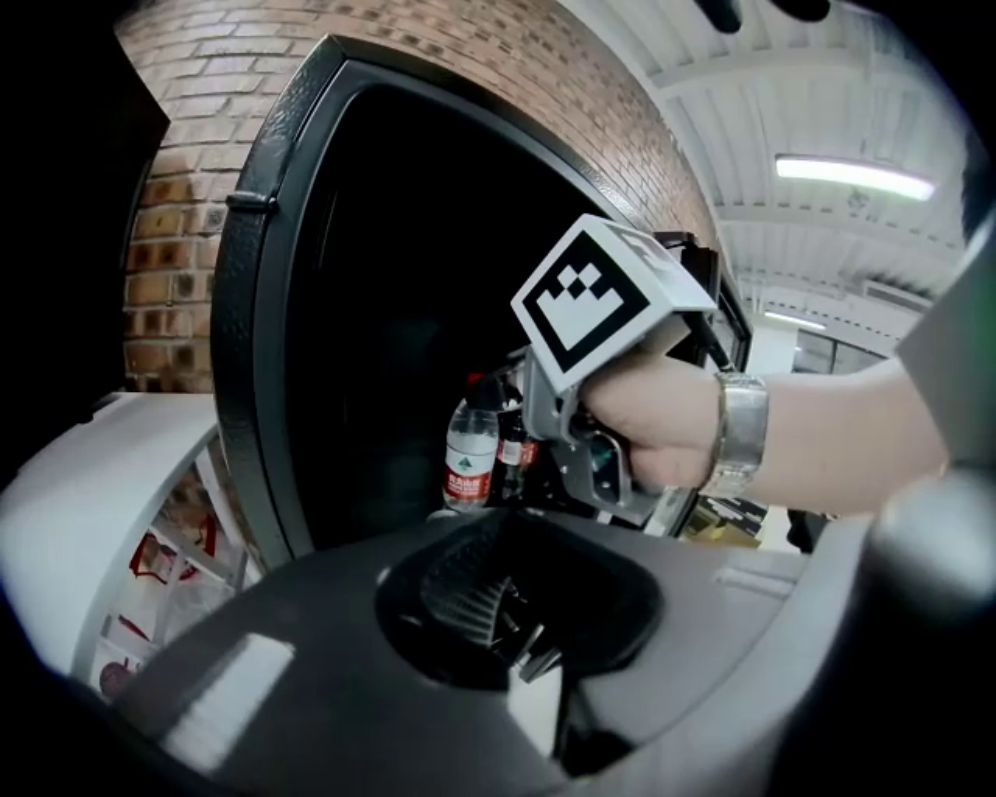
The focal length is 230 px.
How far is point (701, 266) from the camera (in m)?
0.195
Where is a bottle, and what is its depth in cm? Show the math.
Location: (472, 438)
Endpoints: (445, 455), (493, 459)
Apparent size = sqrt((493 - 445)^2 + (459 - 455)^2) = 48 px
True size: about 5.6 cm
Distance = focal length * true size / apparent size = 230 * 5.6 / 48 = 26.8 cm
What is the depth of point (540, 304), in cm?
11.4
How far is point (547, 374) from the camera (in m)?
0.115
